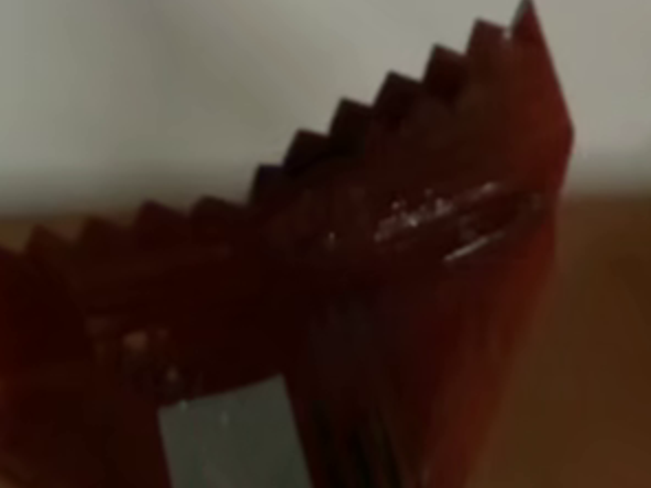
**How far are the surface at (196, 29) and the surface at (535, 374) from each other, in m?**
0.337 m

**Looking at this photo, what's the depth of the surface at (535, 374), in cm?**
Roughly 50.6 cm from the viewpoint.

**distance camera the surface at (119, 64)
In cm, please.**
Estimated at 32.3 cm.

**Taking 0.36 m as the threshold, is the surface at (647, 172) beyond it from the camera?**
yep

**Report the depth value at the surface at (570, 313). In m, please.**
Looks like 0.543 m.

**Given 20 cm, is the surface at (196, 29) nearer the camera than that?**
nope

